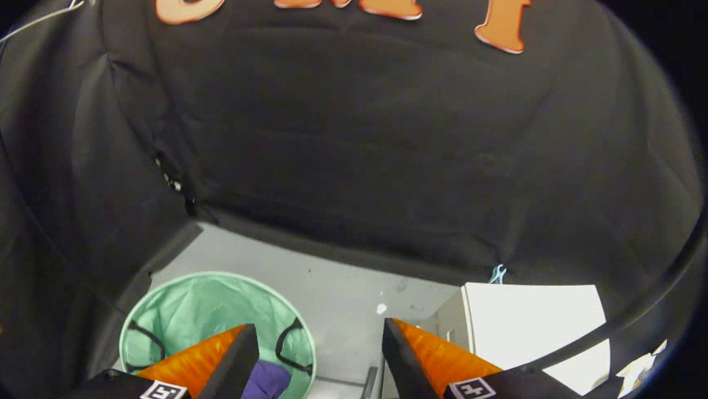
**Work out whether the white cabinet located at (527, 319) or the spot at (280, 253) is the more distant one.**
the spot at (280, 253)

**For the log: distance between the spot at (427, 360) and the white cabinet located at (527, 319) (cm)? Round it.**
50 centimetres

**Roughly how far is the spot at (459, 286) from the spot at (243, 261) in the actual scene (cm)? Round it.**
106 centimetres

